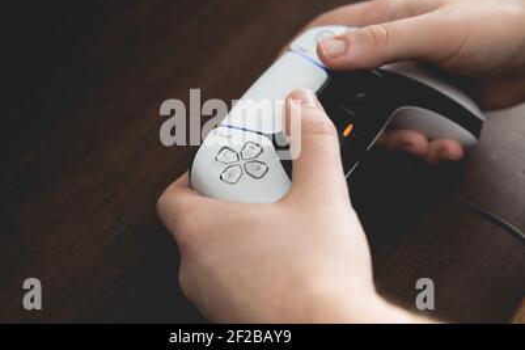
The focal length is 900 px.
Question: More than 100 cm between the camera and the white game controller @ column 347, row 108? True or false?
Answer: false

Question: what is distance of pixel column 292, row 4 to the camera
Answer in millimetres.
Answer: 540 mm.

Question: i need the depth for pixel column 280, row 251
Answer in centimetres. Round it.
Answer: Roughly 37 cm.

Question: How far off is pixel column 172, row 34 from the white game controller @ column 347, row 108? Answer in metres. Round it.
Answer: About 0.13 m apart.

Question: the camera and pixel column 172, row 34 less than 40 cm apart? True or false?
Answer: false

